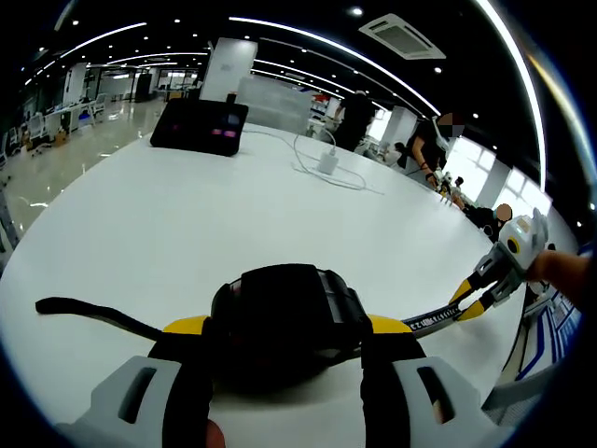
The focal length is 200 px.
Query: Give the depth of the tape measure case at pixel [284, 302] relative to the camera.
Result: Approx. 0.075 meters
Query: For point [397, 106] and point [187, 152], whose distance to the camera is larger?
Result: Point [397, 106]
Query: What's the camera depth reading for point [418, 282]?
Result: Approx. 0.258 meters
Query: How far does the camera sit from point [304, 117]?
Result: Approx. 1.089 meters
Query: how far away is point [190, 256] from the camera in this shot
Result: Approx. 0.180 meters
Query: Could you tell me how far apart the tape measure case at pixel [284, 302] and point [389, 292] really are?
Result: Approx. 0.202 meters
